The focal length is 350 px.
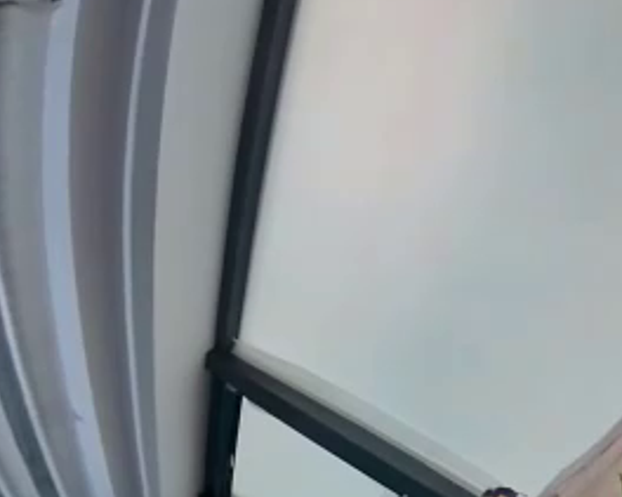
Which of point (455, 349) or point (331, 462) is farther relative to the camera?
point (331, 462)

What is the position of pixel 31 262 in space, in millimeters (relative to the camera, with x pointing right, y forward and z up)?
(-710, 788, 12)

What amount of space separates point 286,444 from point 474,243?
94.0 centimetres

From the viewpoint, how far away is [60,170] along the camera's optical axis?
843 millimetres

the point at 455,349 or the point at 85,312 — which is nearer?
the point at 455,349

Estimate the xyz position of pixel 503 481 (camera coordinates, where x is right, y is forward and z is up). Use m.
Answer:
(0.588, 0.824, -0.634)

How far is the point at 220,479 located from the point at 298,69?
164.7cm

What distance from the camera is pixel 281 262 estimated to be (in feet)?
3.707

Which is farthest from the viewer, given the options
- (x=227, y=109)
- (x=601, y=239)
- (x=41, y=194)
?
(x=227, y=109)

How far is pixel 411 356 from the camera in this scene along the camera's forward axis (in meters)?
0.948

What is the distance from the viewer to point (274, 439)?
1204mm

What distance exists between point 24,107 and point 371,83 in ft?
2.640

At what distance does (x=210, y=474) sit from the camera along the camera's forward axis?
143.1cm

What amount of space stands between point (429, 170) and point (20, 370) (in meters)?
1.239

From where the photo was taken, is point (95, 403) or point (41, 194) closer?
point (41, 194)

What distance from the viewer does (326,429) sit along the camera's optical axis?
100.0 centimetres

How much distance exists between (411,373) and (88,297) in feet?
3.312

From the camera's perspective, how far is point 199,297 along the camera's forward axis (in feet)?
3.677

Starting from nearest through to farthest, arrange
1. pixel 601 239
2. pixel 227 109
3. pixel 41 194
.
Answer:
pixel 601 239 < pixel 41 194 < pixel 227 109

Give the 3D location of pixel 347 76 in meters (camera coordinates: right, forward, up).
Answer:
(0.095, 0.952, 0.448)

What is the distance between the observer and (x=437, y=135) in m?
0.862

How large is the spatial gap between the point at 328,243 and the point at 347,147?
0.866ft

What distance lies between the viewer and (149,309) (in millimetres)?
967
